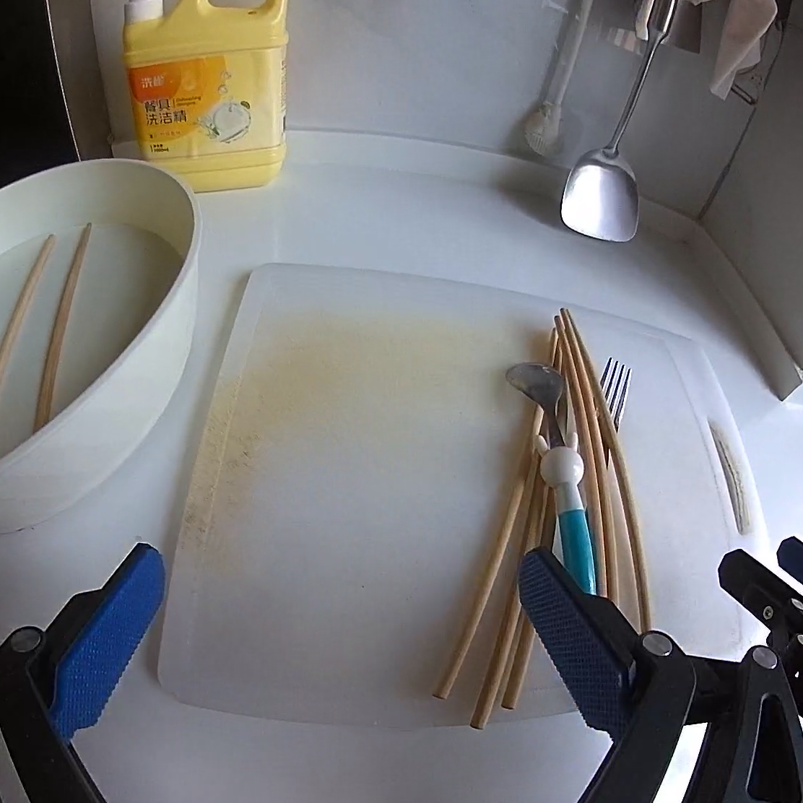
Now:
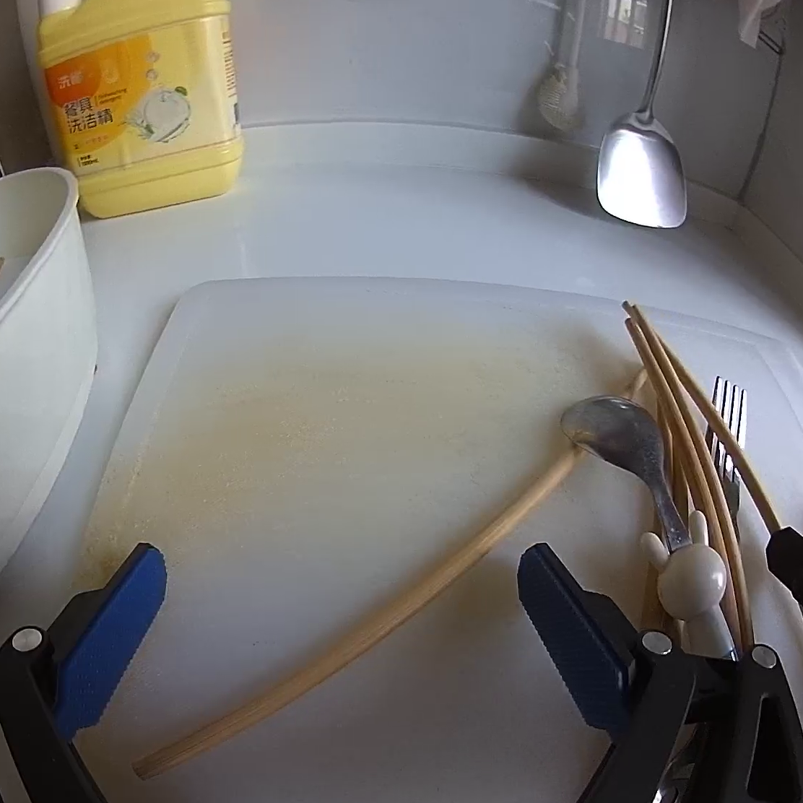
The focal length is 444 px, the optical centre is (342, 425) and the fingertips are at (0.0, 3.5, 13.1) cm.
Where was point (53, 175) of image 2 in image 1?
[160, 174]
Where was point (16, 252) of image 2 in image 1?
[103, 220]
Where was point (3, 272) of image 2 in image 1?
[94, 237]
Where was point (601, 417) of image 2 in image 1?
[531, 374]
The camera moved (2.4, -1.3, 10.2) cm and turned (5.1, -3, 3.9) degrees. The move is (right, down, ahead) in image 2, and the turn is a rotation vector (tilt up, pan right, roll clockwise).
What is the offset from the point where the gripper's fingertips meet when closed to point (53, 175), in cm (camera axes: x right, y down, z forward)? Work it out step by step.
In image 1: (160, 174)
Lens distortion: too large to triangulate
Depth ≈ 16.2 cm
Right of the camera ≈ -14.6 cm
Down from the camera ≈ -12.6 cm
Offset = (right, down, depth) - fingertips = (-14.6, -12.6, 16.2) - (0.0, 3.5, 13.1) = (-14.6, -16.1, 3.1) cm
Between the fingers? no
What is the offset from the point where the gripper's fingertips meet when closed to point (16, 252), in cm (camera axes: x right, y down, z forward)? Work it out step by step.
In image 1: (103, 220)
Lens distortion: too large to triangulate
Depth ≈ 21.1 cm
Right of the camera ≈ -20.9 cm
Down from the camera ≈ -11.1 cm
Offset = (right, down, depth) - fingertips = (-20.9, -11.1, 21.1) - (0.0, 3.5, 13.1) = (-20.9, -14.6, 8.0) cm
Between the fingers? no
